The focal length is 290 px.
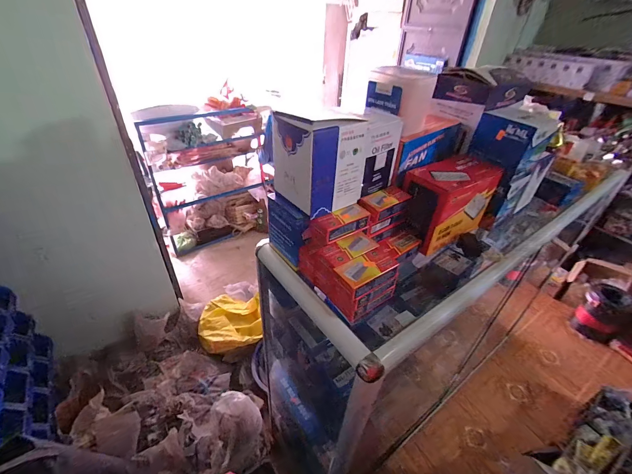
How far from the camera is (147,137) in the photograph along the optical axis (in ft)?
6.86

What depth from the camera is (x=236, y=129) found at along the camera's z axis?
7.510 feet

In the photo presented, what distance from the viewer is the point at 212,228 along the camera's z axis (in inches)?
102.81

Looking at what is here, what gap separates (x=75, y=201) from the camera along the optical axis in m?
1.49

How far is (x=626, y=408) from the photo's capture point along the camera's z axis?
147.8 cm

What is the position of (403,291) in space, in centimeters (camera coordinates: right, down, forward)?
(22.6, 14.0, 75.2)

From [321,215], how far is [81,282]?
162.1 centimetres

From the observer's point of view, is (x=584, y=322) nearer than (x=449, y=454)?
No

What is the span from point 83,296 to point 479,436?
2.13 m

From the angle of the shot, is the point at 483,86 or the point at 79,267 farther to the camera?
the point at 79,267

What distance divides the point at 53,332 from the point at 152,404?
25.38 inches

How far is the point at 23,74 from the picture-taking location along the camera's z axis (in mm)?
1183

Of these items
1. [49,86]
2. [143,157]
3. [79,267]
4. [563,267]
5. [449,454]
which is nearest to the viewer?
[49,86]

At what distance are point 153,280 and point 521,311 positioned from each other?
259.9cm

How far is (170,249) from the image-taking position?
2.37 m

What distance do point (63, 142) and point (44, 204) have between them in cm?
32.8

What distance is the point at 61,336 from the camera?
1.44 m

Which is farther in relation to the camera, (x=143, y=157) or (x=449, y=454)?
(x=143, y=157)

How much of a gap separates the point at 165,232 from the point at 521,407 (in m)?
2.60

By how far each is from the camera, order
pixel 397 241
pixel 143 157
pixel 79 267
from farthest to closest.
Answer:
pixel 143 157, pixel 79 267, pixel 397 241

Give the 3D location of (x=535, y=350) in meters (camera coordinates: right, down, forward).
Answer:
(1.399, 0.723, 1.867)

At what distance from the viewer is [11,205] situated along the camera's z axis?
137.0 centimetres

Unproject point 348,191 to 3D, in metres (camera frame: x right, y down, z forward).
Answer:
(0.062, -0.087, 0.561)
